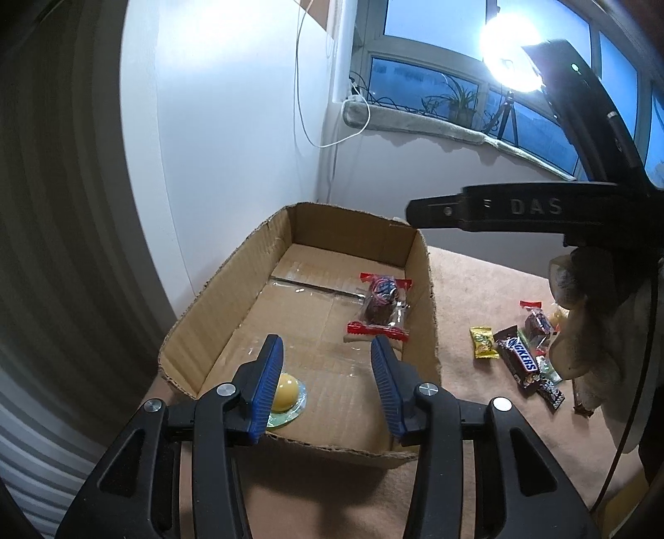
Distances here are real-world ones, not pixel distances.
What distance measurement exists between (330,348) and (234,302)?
0.312 ft

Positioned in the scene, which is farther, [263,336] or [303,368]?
[263,336]

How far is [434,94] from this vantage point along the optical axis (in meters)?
1.06

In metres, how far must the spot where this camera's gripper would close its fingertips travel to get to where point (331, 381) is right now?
0.08

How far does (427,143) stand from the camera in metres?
0.62

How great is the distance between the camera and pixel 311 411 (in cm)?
17.0

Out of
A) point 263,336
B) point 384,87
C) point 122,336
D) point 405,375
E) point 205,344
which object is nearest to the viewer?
point 405,375

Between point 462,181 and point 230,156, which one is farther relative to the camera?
point 462,181

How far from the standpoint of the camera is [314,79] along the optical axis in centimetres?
44.1

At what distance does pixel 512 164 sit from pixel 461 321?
658mm

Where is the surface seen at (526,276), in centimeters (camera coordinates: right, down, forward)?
(34.8, 0.3, 34.7)

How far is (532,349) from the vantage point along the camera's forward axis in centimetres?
22.2

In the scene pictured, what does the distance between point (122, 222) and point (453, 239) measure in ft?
2.84

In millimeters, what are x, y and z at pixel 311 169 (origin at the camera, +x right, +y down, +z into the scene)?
(-40, -277, 629)

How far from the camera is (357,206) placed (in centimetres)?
79.3

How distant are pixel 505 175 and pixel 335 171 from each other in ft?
1.79

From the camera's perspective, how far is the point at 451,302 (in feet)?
0.93

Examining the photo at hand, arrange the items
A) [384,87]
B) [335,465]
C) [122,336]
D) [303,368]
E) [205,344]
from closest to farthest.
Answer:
[335,465] → [205,344] → [303,368] → [122,336] → [384,87]

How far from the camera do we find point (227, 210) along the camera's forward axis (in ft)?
0.92

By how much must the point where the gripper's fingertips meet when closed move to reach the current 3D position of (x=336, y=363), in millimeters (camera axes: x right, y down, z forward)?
(8, 40, 76)

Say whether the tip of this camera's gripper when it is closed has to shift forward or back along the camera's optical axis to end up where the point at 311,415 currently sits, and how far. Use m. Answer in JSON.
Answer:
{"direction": "forward", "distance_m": 0.037}

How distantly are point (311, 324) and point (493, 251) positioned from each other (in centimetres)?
81.0

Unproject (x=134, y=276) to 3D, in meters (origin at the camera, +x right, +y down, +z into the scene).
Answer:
(-0.174, 0.002, 0.183)

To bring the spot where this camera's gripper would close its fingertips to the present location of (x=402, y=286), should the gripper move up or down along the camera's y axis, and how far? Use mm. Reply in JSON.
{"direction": "up", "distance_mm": 23}

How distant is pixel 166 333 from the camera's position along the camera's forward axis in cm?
23.0

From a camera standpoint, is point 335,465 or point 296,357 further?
point 296,357

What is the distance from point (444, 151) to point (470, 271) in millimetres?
474
